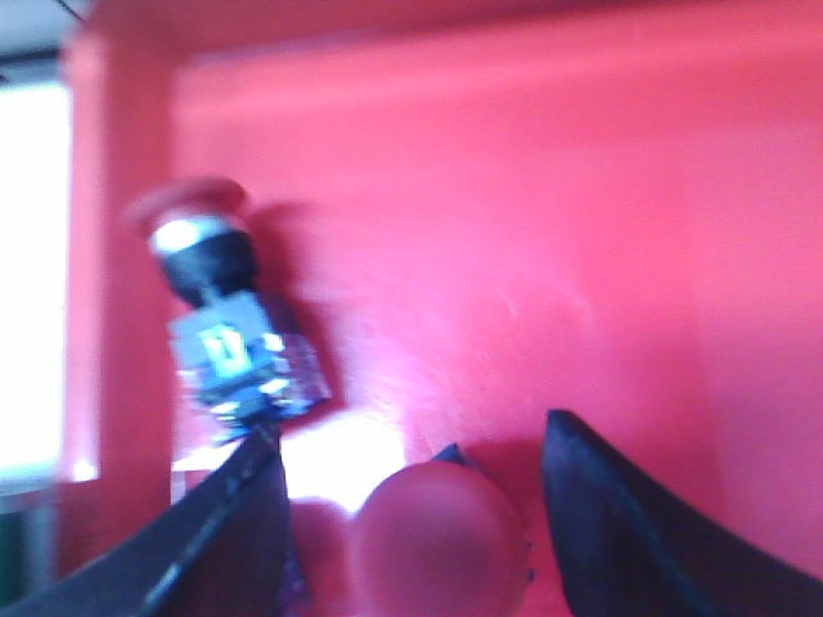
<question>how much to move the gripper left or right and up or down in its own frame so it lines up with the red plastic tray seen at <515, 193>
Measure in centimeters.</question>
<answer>Right 3.3 cm / up 2.6 cm.</answer>
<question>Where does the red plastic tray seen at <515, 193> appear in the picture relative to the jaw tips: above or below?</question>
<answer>Above.</answer>
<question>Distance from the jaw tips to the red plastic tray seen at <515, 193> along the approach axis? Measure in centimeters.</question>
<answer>12.0 cm.</answer>
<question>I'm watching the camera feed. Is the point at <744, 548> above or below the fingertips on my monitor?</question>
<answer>Below.</answer>
